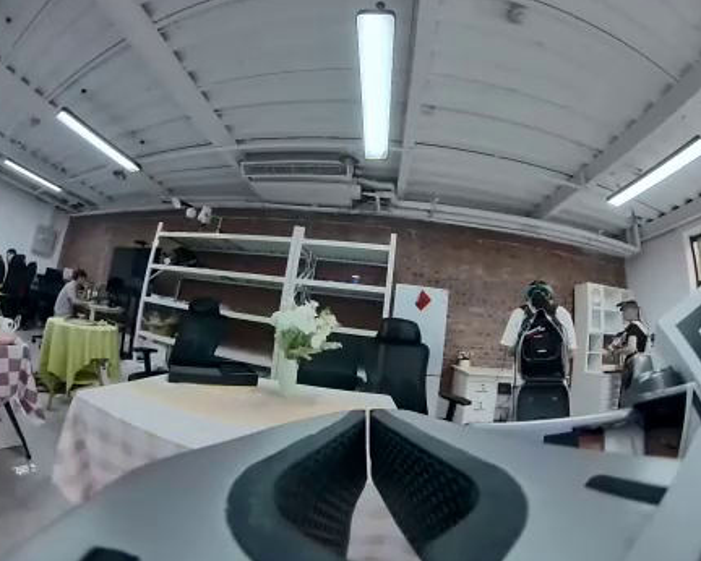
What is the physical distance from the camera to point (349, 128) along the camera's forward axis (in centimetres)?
222.1

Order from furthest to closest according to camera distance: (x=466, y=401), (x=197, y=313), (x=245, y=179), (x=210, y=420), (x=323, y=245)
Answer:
(x=245, y=179), (x=323, y=245), (x=197, y=313), (x=466, y=401), (x=210, y=420)

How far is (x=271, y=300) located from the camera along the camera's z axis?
10.116 ft

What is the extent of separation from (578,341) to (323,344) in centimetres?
351.2

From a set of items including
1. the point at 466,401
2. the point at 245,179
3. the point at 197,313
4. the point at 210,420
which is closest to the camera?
the point at 210,420

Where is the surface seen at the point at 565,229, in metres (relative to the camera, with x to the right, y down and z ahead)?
(2.666, -0.676, 2.412)

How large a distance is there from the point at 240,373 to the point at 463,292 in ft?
8.857

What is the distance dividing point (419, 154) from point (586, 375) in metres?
3.343

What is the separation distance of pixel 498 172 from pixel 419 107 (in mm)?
1373

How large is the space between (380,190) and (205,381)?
264.4cm

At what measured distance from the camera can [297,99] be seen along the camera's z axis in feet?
6.248

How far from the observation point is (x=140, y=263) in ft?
9.901

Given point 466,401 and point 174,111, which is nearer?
point 466,401

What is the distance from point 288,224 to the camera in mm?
3279

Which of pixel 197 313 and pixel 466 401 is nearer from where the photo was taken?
pixel 466 401

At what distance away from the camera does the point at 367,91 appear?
53.78 inches

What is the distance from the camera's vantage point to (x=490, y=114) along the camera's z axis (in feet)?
5.538

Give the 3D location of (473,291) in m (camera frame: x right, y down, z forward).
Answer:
(1.527, 0.123, 2.839)

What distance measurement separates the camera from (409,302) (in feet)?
7.488

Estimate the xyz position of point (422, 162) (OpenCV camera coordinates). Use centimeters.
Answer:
(78.8, -131.8, 252.1)

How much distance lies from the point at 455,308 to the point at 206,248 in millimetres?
3417

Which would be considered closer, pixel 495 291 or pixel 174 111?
pixel 174 111

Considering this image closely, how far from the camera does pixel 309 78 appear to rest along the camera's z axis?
167.7cm
